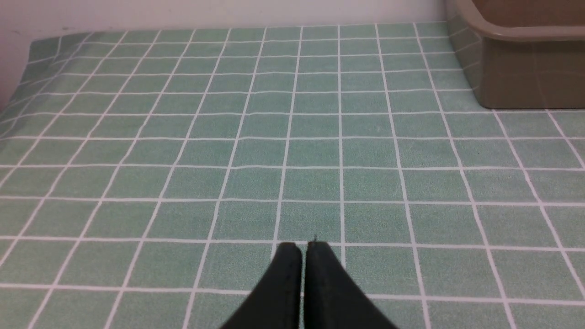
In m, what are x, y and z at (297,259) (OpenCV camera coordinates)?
(0.001, 0.022, 0.103)

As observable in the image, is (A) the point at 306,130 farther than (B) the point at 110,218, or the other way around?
(A) the point at 306,130

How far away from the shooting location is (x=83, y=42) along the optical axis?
558 mm

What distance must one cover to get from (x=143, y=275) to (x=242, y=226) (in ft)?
0.253

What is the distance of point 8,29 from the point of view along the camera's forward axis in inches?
23.57

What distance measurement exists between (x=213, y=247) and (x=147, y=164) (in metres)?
0.119

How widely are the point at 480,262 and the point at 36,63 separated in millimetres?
570

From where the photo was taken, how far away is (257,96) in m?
0.443

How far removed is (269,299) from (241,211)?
245mm

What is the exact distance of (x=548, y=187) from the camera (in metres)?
0.327

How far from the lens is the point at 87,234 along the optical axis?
31.7cm

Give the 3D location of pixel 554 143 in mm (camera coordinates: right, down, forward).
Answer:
(226, -23, 361)

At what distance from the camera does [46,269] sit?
0.966 ft

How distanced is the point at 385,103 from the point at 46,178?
32.5cm

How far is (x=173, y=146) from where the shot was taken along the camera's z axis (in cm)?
39.0

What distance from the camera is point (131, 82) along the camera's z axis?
1.568 ft

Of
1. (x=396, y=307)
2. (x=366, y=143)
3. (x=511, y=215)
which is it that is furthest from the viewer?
(x=366, y=143)

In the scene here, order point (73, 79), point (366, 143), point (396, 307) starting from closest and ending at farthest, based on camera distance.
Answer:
1. point (396, 307)
2. point (366, 143)
3. point (73, 79)

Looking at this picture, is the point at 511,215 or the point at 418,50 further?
the point at 418,50

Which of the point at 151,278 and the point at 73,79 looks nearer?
the point at 151,278

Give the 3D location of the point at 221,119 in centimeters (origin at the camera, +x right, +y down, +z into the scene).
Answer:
(-7.3, -5.0, 41.7)

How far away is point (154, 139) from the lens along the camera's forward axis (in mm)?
399

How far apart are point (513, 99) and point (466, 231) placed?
161mm
